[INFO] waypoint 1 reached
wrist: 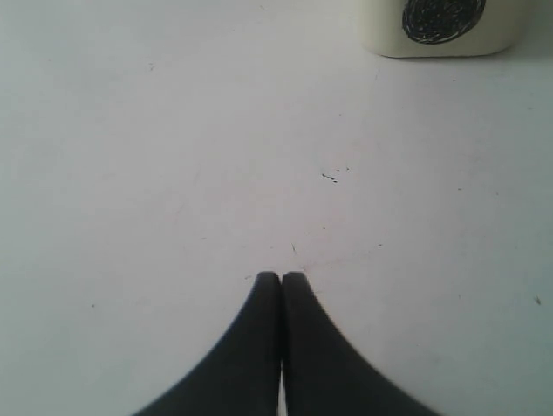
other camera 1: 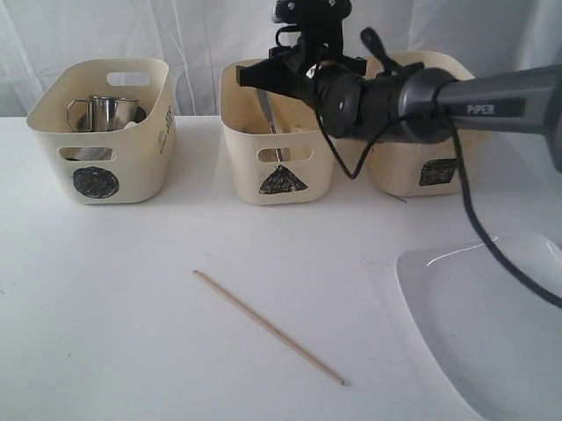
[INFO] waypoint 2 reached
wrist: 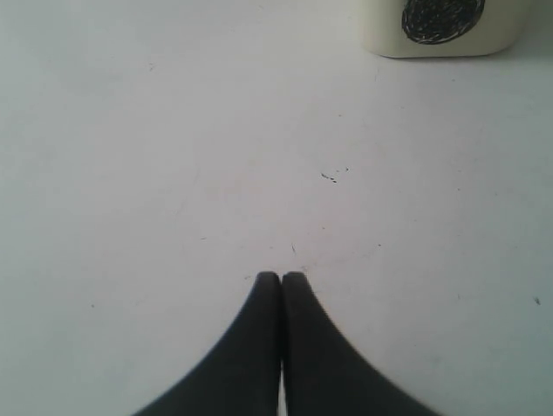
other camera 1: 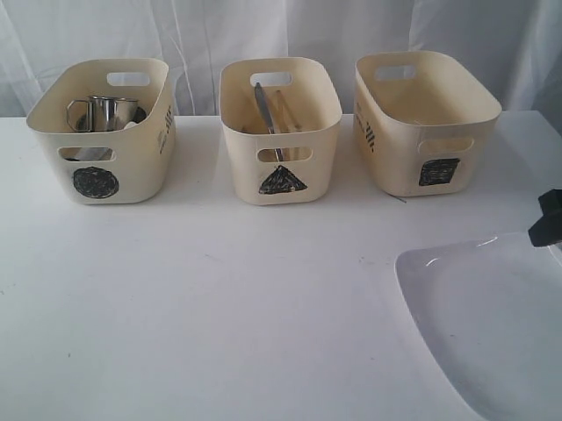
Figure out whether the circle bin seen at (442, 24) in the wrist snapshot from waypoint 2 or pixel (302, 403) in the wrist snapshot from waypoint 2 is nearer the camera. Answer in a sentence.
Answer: It looks like pixel (302, 403) in the wrist snapshot from waypoint 2 is nearer.
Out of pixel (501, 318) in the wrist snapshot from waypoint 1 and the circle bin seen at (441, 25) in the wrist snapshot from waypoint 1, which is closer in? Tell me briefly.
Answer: Pixel (501, 318) in the wrist snapshot from waypoint 1, I think.
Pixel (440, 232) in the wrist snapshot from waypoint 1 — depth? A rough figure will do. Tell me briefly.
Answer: Close to 281 mm.
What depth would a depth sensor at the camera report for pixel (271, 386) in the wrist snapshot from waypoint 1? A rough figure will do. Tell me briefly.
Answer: About 69 mm from the camera.
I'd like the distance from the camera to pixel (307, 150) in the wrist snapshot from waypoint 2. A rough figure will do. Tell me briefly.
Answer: Depth: 347 mm.
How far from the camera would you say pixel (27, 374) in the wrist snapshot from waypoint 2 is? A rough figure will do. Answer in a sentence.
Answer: Pixel (27, 374) in the wrist snapshot from waypoint 2 sits about 242 mm away.
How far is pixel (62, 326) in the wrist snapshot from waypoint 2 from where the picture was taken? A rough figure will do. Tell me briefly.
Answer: Close to 259 mm.
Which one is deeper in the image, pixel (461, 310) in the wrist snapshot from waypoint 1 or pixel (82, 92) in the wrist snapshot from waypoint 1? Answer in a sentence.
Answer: That's pixel (82, 92) in the wrist snapshot from waypoint 1.
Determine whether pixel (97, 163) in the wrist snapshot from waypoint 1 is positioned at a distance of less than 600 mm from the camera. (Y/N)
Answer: Y
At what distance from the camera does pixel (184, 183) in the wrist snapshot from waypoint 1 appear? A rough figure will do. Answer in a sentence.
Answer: I'd estimate 333 mm.
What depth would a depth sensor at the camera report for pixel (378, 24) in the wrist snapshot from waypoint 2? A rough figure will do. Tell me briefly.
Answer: Around 393 mm.
